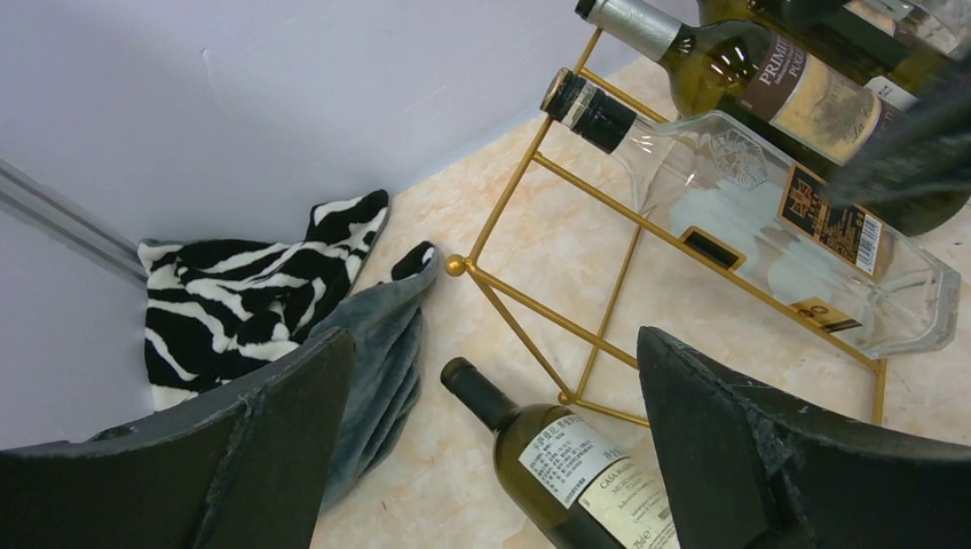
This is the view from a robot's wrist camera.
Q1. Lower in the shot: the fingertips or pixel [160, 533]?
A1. pixel [160, 533]

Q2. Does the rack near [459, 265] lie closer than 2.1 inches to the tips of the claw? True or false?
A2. false

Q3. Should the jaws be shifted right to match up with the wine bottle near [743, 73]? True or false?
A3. true

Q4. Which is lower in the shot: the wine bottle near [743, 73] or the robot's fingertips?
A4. the robot's fingertips

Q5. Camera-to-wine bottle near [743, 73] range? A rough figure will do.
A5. 13 inches

